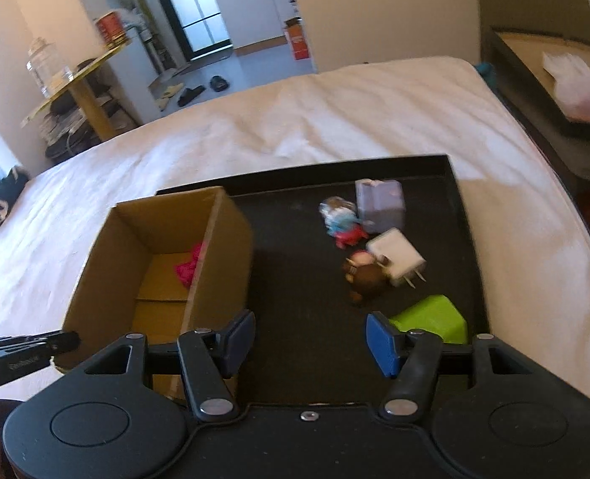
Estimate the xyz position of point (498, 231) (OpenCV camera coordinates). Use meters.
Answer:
(0.222, -0.009, 0.292)

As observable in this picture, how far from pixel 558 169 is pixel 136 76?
2.269 m

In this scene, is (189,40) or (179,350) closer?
(179,350)

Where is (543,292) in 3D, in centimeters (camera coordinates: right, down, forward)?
(24.2, 5.2, 23.2)

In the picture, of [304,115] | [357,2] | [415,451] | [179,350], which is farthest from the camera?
[357,2]

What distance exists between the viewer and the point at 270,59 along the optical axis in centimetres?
228.0

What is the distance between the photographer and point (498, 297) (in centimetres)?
24.9

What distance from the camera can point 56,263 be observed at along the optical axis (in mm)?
510

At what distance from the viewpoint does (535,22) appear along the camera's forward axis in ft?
1.530

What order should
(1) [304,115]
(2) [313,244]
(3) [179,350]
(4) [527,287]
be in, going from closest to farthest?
(3) [179,350] < (4) [527,287] < (2) [313,244] < (1) [304,115]

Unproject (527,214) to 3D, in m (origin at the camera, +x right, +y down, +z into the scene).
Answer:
(0.268, -0.030, 0.288)

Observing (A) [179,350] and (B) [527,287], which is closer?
(A) [179,350]

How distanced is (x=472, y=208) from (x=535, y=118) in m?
0.318

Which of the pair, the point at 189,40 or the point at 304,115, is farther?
the point at 189,40

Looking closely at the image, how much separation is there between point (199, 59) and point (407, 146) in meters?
3.442

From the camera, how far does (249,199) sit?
0.429 meters

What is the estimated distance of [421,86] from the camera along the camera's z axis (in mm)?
519

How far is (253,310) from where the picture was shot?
0.324m

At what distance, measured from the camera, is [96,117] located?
3.412 feet

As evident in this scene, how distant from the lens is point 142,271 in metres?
0.376

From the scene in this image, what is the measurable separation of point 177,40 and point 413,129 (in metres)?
3.488

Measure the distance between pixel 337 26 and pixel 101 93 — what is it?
54.96 inches

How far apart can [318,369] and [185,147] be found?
53.1 centimetres
